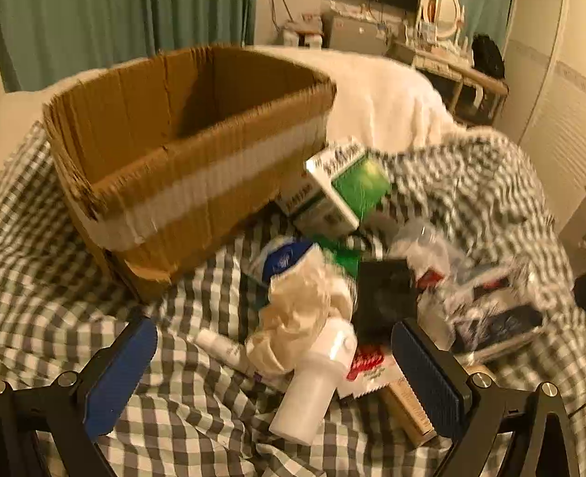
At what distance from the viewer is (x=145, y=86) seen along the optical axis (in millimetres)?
328

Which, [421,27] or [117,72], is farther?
[421,27]

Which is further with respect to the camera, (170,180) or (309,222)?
(309,222)

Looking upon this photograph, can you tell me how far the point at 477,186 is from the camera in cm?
33.2

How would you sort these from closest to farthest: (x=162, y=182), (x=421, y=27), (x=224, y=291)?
(x=162, y=182) < (x=224, y=291) < (x=421, y=27)

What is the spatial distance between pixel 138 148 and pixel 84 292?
24.5 centimetres

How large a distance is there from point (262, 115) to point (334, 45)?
1.996 metres

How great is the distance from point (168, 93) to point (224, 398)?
0.408m

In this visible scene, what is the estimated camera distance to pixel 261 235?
300 millimetres

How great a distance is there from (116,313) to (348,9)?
2.410 m

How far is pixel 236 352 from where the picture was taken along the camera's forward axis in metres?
0.207

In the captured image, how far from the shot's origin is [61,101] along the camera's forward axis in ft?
0.742

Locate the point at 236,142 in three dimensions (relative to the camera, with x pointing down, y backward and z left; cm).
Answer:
(-7.6, -21.5, 4.4)

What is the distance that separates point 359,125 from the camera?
1.758ft

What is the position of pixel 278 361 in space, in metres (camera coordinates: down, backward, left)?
(0.083, -0.182, 0.009)

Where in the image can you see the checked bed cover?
[192, 431]

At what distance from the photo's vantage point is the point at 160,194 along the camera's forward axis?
7.16 inches

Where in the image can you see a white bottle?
[315, 389]

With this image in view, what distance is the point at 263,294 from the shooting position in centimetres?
25.0
